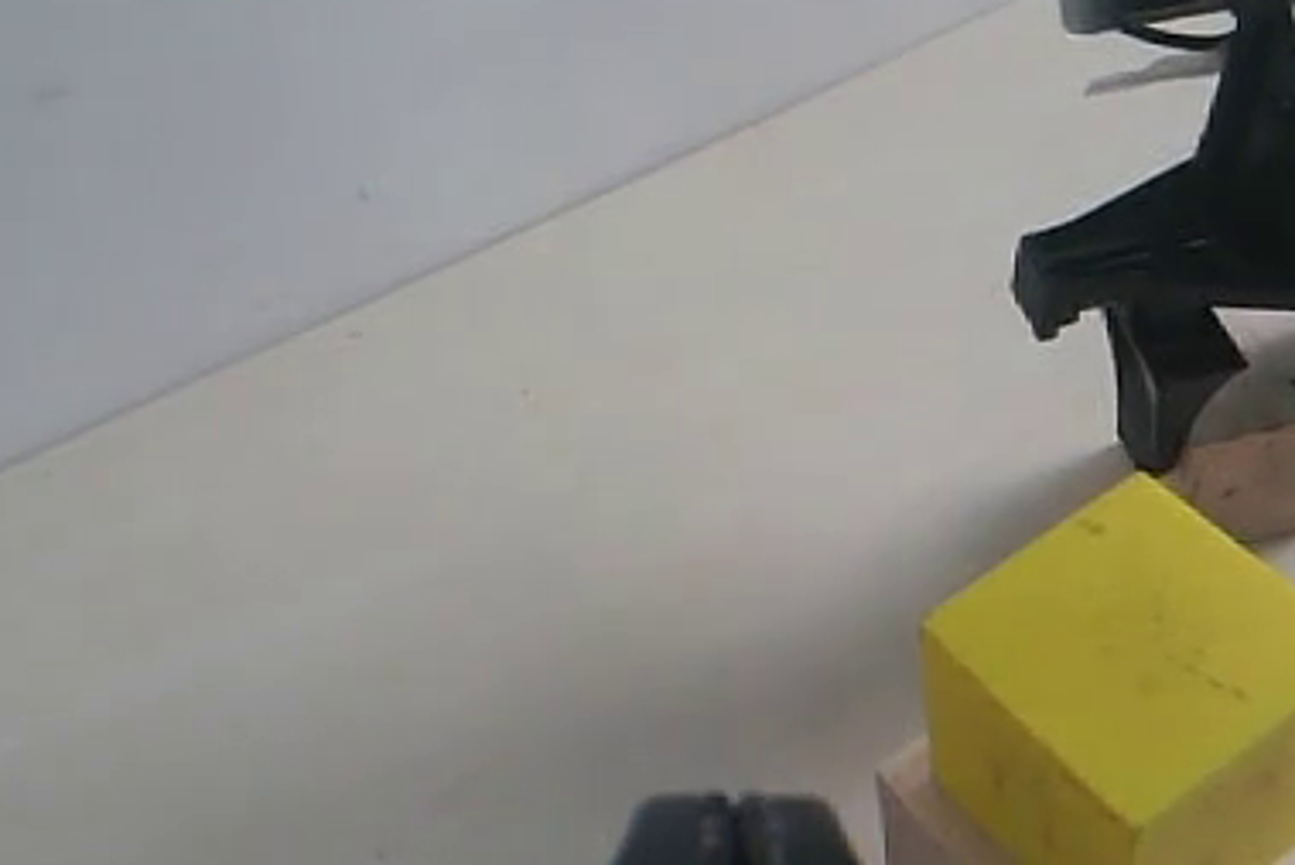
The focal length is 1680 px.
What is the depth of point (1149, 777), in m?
0.298
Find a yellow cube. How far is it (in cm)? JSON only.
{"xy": [1142, 702], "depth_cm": 30.9}
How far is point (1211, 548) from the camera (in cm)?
33.0
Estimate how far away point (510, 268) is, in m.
0.622
